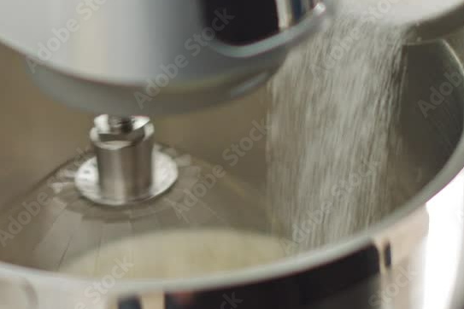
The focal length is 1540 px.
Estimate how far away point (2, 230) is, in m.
0.688
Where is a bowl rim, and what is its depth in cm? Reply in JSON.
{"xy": [45, 278], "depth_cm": 50.8}
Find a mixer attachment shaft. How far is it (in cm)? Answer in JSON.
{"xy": [125, 163], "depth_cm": 65.4}
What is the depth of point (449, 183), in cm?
53.8
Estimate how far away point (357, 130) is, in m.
0.657
